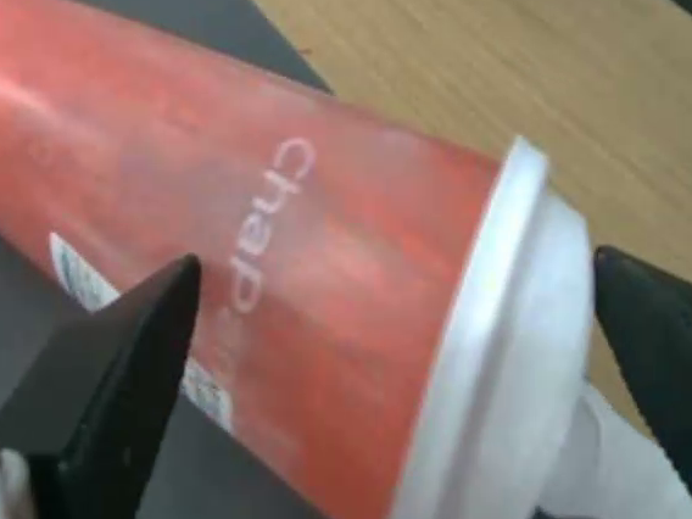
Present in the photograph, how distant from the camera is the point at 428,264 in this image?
119 mm

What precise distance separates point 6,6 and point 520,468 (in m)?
0.169

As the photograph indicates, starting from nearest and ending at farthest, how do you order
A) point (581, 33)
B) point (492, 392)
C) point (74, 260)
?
point (492, 392) < point (74, 260) < point (581, 33)

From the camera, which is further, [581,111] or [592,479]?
[581,111]

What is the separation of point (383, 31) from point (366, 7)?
0.017 m

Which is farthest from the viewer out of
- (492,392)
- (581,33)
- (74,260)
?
(581,33)

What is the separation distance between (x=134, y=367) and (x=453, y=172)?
0.235ft

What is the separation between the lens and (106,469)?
9.3 cm

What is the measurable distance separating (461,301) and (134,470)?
0.207 feet

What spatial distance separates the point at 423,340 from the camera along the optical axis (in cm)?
11.5

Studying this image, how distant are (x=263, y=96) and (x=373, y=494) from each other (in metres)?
0.075

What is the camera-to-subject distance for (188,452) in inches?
7.06

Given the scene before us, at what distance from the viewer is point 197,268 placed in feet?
0.433

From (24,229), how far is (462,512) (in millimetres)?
128

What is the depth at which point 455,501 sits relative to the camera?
0.386 ft

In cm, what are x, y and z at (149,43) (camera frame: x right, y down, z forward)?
(-5.4, -4.4, 16.1)

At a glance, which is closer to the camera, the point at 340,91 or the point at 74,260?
the point at 74,260

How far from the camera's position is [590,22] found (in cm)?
35.7

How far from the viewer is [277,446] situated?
134mm

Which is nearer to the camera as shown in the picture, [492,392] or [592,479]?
[492,392]

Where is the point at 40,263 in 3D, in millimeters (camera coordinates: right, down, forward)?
(-88, 1, 171)

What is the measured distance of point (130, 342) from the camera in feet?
0.338

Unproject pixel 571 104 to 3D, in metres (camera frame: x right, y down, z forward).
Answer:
(0.120, -0.062, 0.310)
